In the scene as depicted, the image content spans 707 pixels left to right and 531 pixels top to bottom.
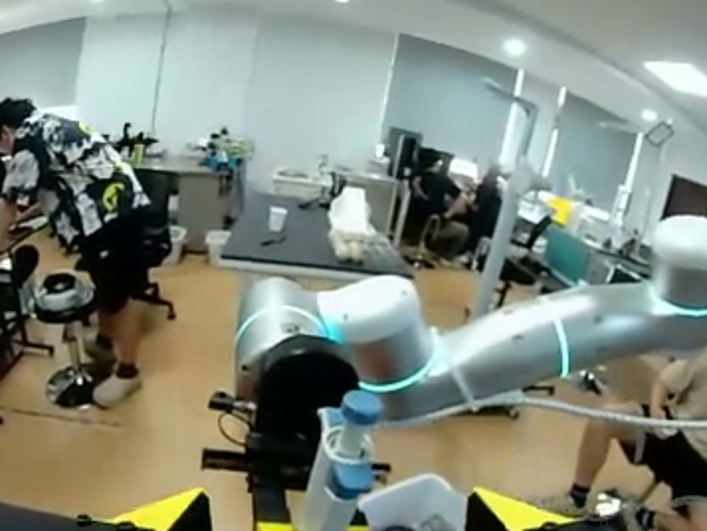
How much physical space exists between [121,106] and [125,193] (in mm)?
3600

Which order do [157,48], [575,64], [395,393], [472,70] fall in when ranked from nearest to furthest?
1. [395,393]
2. [575,64]
3. [157,48]
4. [472,70]

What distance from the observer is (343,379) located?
278mm

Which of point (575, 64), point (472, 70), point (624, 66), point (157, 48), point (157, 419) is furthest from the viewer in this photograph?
point (472, 70)

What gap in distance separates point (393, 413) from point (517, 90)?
563.0 centimetres

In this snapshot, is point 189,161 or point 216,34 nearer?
point 189,161

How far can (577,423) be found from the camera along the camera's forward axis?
2.099 meters

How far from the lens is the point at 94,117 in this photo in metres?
4.088

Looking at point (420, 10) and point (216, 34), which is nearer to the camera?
point (420, 10)

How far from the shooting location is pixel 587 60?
11.013ft

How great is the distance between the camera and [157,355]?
6.649 feet

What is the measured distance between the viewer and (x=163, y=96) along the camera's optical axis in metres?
4.202

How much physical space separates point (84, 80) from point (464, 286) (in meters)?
4.899

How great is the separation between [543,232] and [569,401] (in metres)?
1.431

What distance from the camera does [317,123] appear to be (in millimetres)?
4680

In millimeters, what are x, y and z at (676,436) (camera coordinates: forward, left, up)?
(1156, -1252, -579)

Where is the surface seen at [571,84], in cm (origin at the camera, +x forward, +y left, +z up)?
(452.1, -275.2, 242.5)

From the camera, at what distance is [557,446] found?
1.870m

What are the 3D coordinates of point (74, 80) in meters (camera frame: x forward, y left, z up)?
(3.901, 3.249, 2.410)

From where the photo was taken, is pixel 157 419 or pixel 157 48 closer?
pixel 157 419

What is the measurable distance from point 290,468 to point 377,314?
0.200m

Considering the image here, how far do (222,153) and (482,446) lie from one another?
2.946 m

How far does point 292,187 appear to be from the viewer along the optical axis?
3.386m
